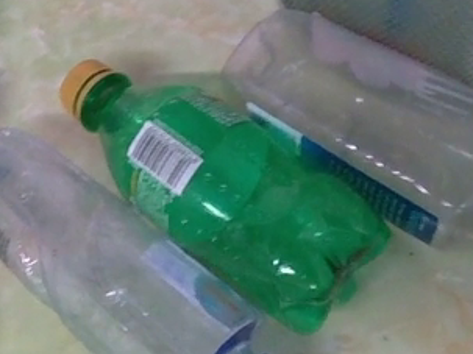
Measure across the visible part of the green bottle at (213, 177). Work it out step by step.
Actual span ~ 5.7 cm
Edges: (170, 237), (255, 122)
Span in the image = sqrt((255 - 170)**2 + (237 - 122)**2) = 143 px
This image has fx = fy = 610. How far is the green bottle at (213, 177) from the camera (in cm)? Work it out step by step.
Distance from the camera = focal length * actual span / span in the image = 610 * 5.7 / 143 = 24.3 cm
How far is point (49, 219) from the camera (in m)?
0.253
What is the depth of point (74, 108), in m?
0.289
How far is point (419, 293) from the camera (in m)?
0.252
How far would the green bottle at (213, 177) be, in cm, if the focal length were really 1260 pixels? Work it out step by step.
Distance from the camera = focal length * actual span / span in the image = 1260 * 5.7 / 143 = 50.2 cm
